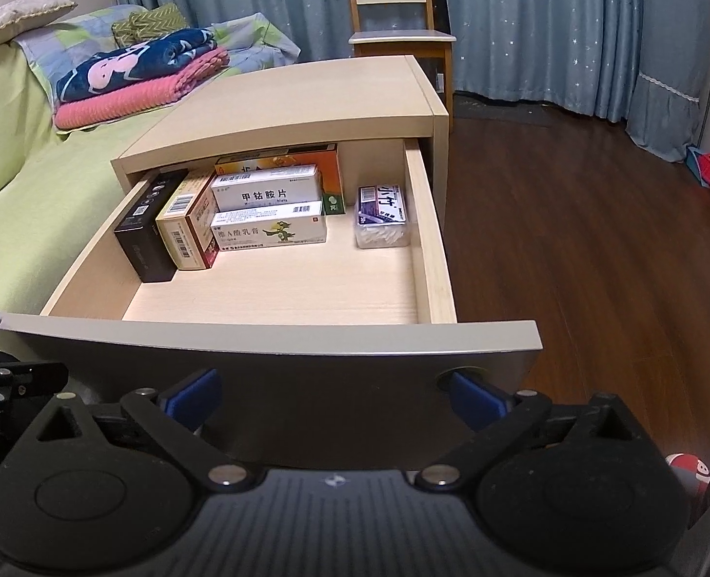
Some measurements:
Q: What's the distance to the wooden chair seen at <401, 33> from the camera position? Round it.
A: 1.19 m
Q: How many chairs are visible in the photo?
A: One
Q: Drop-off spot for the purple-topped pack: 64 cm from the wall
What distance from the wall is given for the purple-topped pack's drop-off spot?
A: 64 cm
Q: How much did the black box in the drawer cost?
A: The photo can't show its price.
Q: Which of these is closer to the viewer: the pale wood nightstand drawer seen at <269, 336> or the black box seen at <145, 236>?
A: the pale wood nightstand drawer
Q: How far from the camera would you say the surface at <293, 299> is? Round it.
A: 0.34 m
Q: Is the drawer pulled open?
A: Yes, it is open.
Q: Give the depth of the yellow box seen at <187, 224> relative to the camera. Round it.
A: 0.33 m
